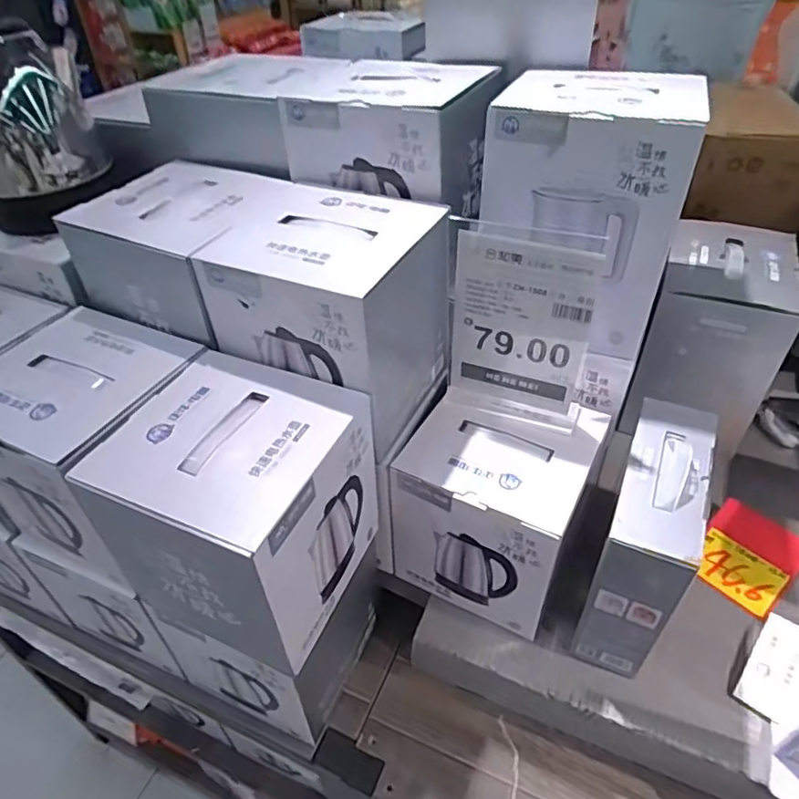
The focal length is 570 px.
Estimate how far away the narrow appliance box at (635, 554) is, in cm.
62.4
